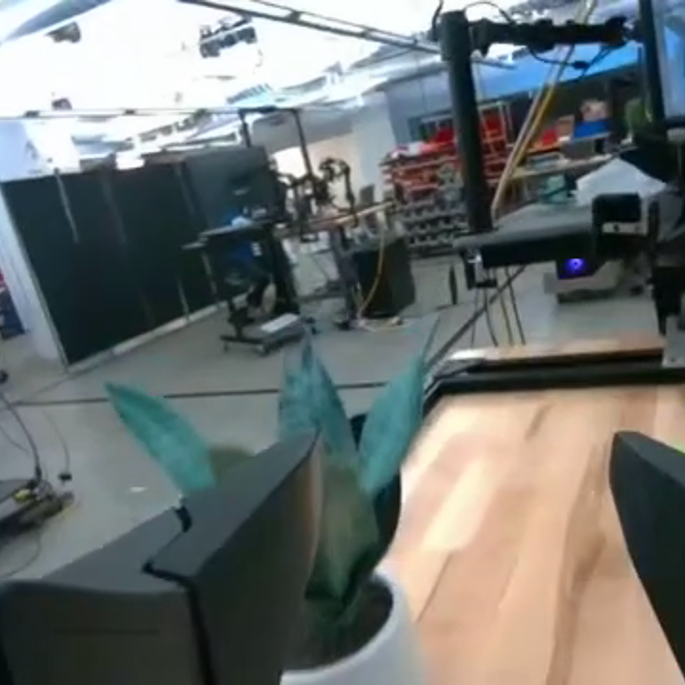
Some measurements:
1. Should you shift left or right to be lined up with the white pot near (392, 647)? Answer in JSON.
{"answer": "left"}
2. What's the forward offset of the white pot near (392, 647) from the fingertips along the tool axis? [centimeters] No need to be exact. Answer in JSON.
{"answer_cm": 16}
